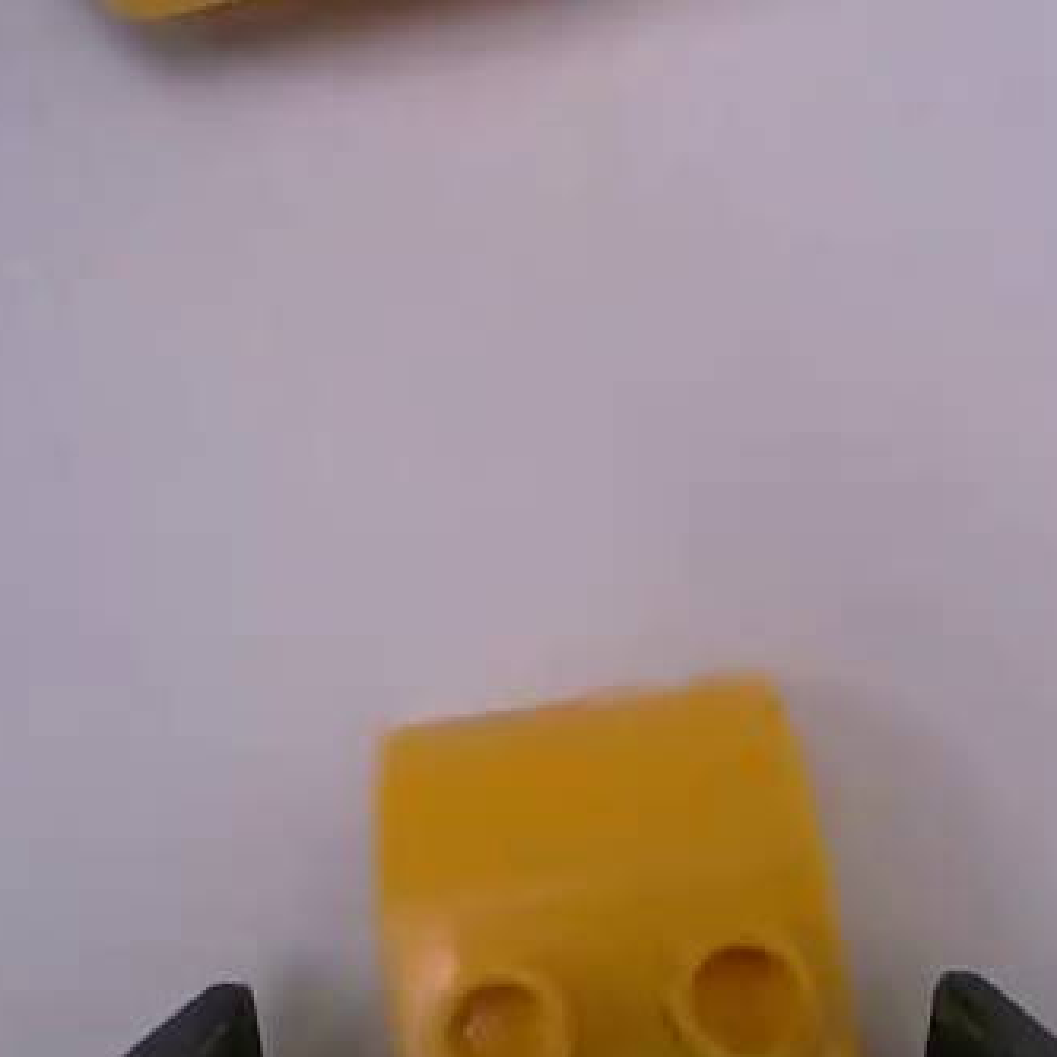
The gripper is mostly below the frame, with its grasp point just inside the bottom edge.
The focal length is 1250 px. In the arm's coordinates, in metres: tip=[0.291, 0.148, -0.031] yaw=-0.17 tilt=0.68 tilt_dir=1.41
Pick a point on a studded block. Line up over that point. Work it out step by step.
Studded block: at (617, 820)
Where the gripper would land: (600, 1055)
Offset right in the image ≈ 0.002 m
Offset up in the image ≈ 0.018 m
Image right, in the arm's axes = (cos(yaw), sin(yaw)) = (cos(-0.17), sin(-0.17)) = (0.986, -0.169)
Image up, in the arm's axes = (-sin(yaw), cos(yaw)) = (0.169, 0.986)
Move = offset right × image right + offset up × image up = 0.002 × (0.986, -0.169) + 0.018 × (0.169, 0.986) = (0.005, 0.017) m
Target = tip + move = (0.291, 0.148) + (0.005, 0.017) = (0.296, 0.165) m
Distance to move = √(0.005² + 0.017²) = 0.018 m
Lined up before the move (within 0.02 m)? 0.018 < 0.02, so yes
